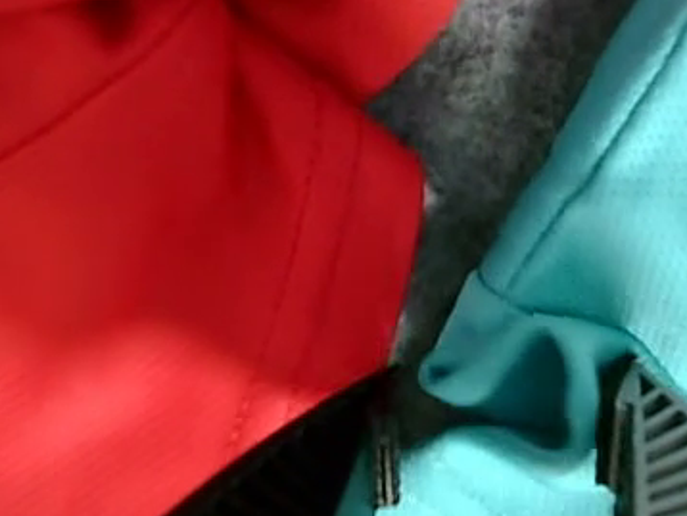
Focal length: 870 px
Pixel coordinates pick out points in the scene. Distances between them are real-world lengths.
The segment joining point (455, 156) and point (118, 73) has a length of 5.0 cm.
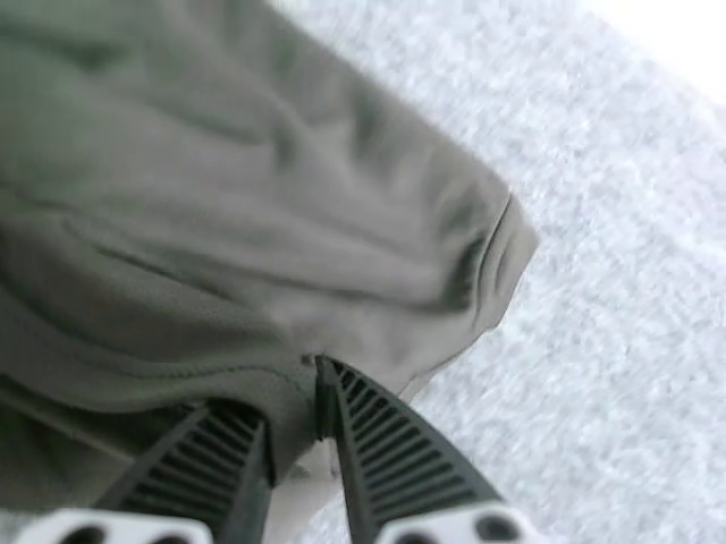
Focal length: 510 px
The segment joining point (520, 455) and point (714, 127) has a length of 29.7 cm.
